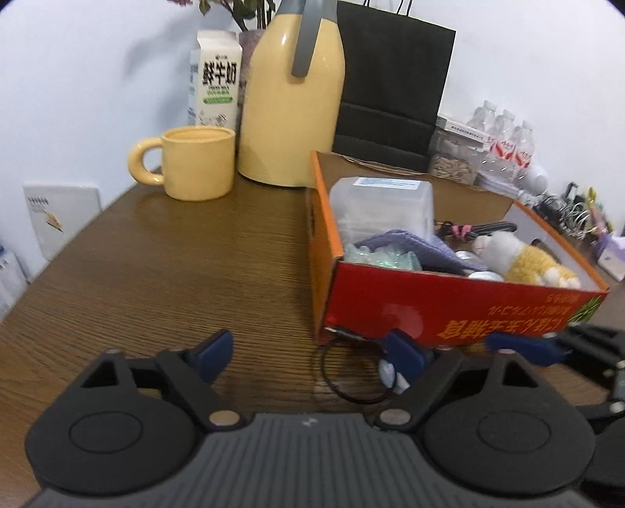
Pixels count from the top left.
I'm checking: the spot at <170, 74> further than 80 cm from the camera?
Options: Yes | No
No
am i right that the spot at <223, 424> is further from camera than the spot at <304, 315>
Options: Yes | No
No
How far do you reckon the spot at <223, 424> is from the spot at <170, 74>?
Options: 142.8 cm | 100.7 cm | 202.7 cm | 70.9 cm
70.9 cm
The spot at <469, 228> — depth?
Options: 15.6 cm | 31.4 cm
31.4 cm
How much more distant than the spot at <360, 394> is the spot at <479, 197>?
Options: 20.4 cm | 12.5 cm
20.4 cm
The spot at <220, 58> — depth?
Options: 36.5 cm | 23.2 cm
36.5 cm
